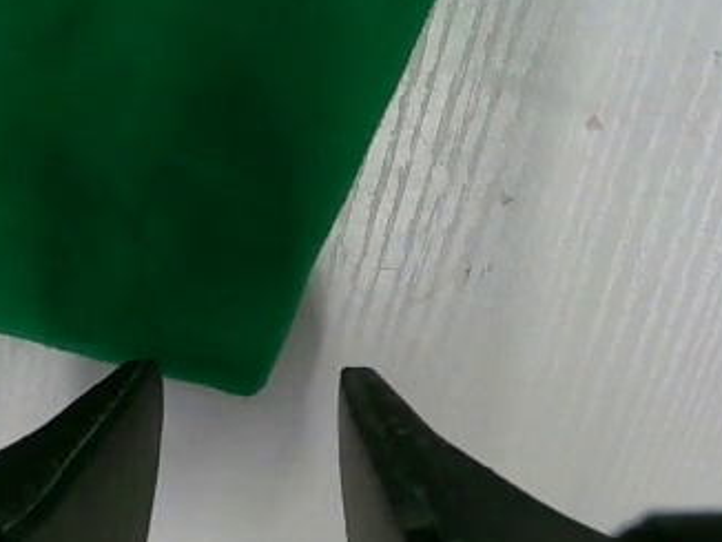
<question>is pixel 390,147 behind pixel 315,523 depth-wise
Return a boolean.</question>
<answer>false</answer>
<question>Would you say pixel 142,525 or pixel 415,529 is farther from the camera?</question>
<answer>pixel 142,525</answer>
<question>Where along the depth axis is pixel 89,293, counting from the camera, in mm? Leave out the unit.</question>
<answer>156</answer>
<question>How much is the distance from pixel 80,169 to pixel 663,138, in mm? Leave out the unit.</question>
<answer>107</answer>
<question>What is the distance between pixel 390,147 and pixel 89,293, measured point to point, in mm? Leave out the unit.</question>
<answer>61</answer>
